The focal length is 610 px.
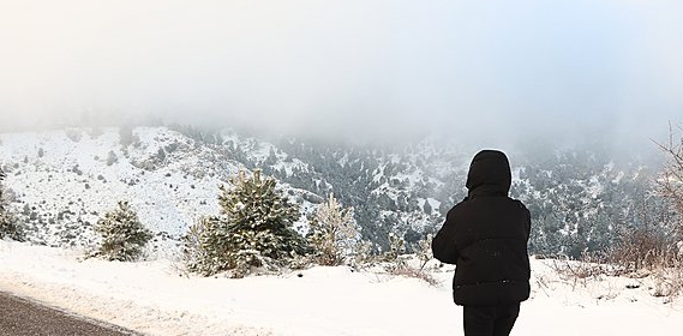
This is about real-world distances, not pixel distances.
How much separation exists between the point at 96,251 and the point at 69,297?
31.2 ft

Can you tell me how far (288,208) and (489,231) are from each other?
1205 cm

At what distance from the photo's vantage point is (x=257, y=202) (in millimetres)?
15852

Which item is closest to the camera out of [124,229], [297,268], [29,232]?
[297,268]

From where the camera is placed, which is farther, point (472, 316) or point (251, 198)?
point (251, 198)

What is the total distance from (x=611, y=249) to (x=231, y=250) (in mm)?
8941

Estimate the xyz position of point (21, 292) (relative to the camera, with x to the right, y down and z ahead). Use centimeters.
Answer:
(-659, 254, 1297)

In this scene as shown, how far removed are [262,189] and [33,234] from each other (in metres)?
21.1

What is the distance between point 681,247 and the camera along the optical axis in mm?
10099

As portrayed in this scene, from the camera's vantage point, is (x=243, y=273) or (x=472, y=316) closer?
(x=472, y=316)

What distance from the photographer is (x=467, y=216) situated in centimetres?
439

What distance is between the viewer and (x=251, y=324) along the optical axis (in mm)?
8841

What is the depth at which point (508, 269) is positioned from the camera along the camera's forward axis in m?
4.31

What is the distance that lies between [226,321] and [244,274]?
20.1 ft

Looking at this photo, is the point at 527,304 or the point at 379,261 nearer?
the point at 527,304

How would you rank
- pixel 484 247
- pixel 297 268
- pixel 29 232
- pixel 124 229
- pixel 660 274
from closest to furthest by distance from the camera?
pixel 484 247 < pixel 660 274 < pixel 297 268 < pixel 124 229 < pixel 29 232

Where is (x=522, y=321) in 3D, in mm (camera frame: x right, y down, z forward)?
(2544, 2128, 8566)

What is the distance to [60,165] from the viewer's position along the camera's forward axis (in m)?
73.4

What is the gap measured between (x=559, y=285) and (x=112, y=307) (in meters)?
7.82

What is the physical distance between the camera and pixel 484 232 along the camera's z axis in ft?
14.2

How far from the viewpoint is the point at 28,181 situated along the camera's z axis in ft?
208

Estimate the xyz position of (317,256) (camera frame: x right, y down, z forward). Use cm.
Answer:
(-58, 222, 1564)

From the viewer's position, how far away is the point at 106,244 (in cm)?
2028
